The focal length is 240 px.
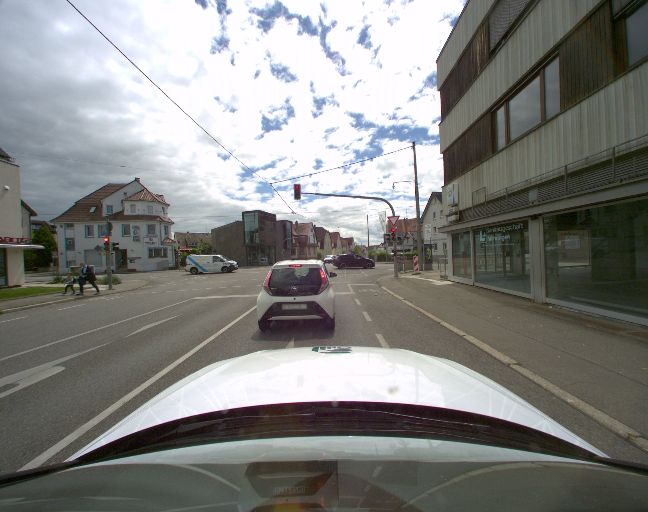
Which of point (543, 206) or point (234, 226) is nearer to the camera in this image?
point (543, 206)

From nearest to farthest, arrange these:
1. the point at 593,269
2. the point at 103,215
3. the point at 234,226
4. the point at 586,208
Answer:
the point at 586,208, the point at 593,269, the point at 103,215, the point at 234,226

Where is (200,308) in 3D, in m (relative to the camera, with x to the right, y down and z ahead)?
(-3.98, 1.67, 7.57)

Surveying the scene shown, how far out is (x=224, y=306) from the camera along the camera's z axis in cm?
779

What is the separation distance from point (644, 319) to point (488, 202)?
514 centimetres

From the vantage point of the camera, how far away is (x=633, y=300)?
18.2 ft

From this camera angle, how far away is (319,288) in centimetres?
500

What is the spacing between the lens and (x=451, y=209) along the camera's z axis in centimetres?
1043

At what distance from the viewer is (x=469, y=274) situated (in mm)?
9979

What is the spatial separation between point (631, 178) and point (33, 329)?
1353 centimetres

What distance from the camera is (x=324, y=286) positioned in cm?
500

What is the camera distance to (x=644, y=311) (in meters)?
4.45

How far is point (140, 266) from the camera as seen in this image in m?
34.6

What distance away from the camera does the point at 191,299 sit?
9.80 metres

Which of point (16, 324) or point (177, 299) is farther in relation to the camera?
point (177, 299)

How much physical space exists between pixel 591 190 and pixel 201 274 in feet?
89.8

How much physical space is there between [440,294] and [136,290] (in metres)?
17.2

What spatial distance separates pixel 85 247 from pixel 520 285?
48059 millimetres

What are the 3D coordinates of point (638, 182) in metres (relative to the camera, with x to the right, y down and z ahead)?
(5.12, -1.18, 4.01)

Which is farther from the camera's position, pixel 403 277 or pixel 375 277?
pixel 375 277

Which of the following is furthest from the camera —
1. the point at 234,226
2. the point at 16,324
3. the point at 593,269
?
the point at 234,226

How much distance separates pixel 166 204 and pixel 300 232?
3138 centimetres

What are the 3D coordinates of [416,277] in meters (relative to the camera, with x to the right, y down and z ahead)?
(5.08, 1.33, 14.06)
